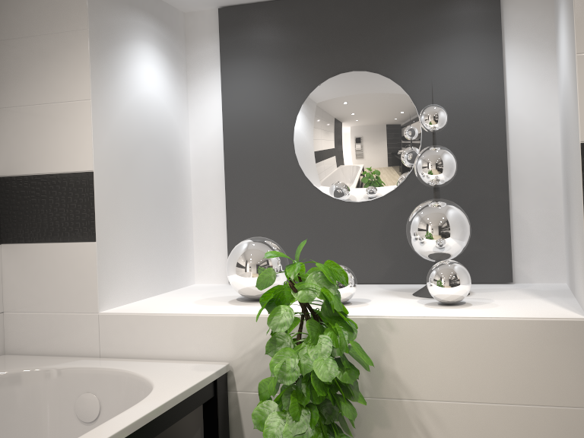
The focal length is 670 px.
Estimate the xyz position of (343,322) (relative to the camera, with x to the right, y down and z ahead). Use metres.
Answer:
(0.16, 0.33, 2.16)

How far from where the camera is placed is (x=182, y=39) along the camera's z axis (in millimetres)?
3406

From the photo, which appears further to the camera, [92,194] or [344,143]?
[344,143]

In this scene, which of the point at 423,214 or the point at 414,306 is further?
the point at 423,214

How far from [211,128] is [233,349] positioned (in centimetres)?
132

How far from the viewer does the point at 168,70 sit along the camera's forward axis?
3.26m

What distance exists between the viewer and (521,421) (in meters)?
2.20

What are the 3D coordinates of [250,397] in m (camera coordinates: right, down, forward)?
(-0.15, 0.65, 2.49)

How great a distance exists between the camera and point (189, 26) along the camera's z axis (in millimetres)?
3437

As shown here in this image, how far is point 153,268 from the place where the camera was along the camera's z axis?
10.1ft

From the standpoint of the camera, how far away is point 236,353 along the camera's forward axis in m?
2.50

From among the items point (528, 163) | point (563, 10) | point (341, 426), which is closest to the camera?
point (341, 426)

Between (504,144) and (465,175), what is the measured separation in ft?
0.70

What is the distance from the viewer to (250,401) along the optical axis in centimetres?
249

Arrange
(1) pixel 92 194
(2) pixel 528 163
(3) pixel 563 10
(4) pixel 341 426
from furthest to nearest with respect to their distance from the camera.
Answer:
1. (2) pixel 528 163
2. (1) pixel 92 194
3. (3) pixel 563 10
4. (4) pixel 341 426

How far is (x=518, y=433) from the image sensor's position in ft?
7.24

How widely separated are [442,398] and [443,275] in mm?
431

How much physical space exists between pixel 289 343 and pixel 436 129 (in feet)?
3.70

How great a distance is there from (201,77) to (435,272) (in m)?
1.66

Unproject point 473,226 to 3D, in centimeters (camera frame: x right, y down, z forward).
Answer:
(81, 3, 301)

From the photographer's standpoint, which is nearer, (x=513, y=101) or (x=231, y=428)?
(x=231, y=428)

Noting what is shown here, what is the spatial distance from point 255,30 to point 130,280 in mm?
1356

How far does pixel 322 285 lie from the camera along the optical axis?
2.12 m
